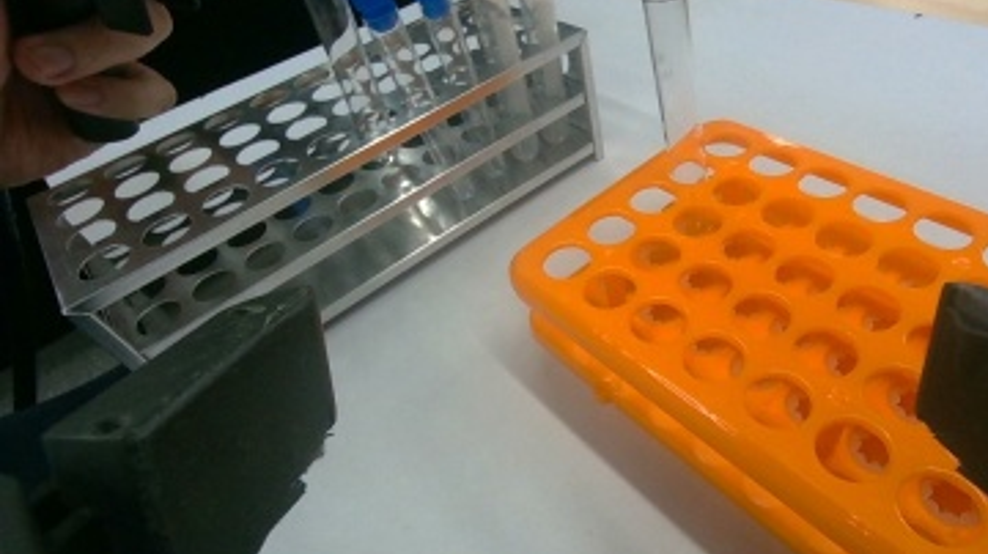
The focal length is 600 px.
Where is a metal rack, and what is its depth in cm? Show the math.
Position in the image: (264, 201)
Edges: (67, 312), (589, 67)
Size in the image = sqrt((589 - 67)^2 + (312 - 67)^2) = 577 px
Actual size ≈ 24.0 cm
Distance = focal length * actual size / size in the image = 600 * 24.0 / 577 = 25.0 cm
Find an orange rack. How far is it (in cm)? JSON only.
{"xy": [728, 289], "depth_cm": 19.9}
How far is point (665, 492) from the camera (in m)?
0.201
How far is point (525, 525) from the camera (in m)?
0.201
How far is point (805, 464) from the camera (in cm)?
14.9
